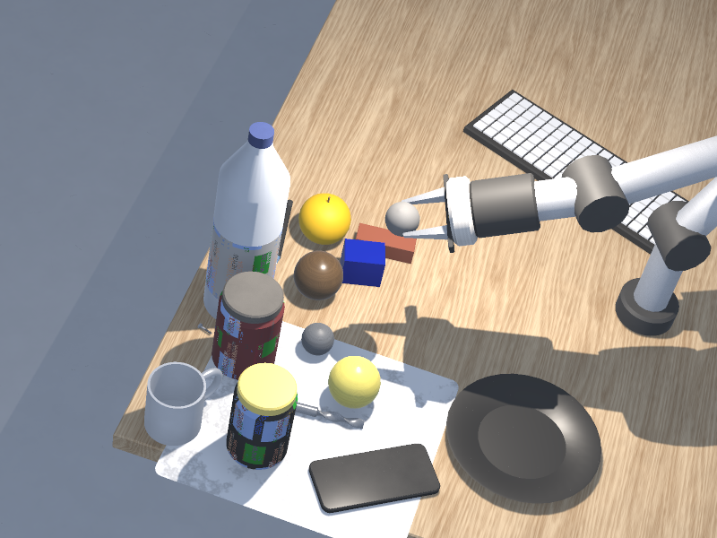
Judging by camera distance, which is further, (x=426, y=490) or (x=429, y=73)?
(x=429, y=73)

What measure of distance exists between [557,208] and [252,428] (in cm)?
44.6

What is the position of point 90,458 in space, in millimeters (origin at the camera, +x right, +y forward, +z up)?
(-493, 2828, -349)

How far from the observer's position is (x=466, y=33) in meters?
2.510

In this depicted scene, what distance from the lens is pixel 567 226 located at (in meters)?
2.244

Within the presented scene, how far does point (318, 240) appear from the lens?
2113 mm

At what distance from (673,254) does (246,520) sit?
1.108 metres

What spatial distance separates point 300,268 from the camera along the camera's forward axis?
2.036 meters

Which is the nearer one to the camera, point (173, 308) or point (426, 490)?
point (426, 490)

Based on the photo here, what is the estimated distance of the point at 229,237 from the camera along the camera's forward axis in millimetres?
1903

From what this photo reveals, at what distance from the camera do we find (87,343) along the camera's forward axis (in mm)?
3005

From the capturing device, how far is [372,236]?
213.3cm

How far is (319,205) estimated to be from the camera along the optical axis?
6.893ft

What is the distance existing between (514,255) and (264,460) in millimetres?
535

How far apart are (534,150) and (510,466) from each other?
582 mm

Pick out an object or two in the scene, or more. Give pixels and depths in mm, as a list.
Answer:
- jar [247,323]: 1878 mm
- mug [177,402]: 1918 mm

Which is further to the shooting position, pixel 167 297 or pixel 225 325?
pixel 167 297

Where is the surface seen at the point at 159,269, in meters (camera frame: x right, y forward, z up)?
(-0.409, 3.163, -0.001)
